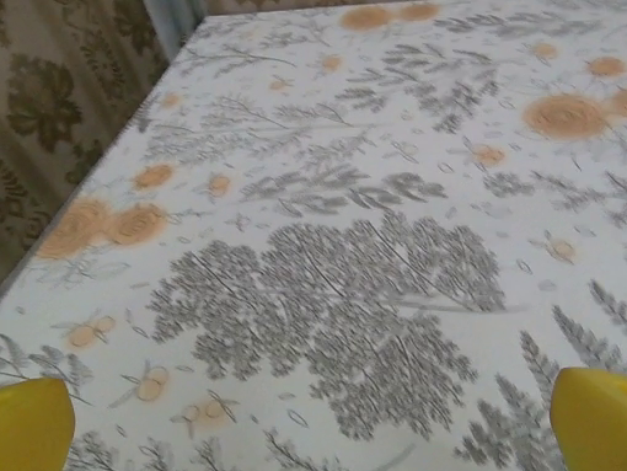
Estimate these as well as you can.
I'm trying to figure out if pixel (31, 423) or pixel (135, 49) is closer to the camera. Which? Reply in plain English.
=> Pixel (31, 423).
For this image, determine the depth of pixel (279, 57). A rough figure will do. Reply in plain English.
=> Looks like 14 inches.
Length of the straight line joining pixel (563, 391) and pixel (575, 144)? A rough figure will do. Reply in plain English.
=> Estimated: 8 inches.
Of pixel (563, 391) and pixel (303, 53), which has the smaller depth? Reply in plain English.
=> Pixel (563, 391) is nearer the lens.
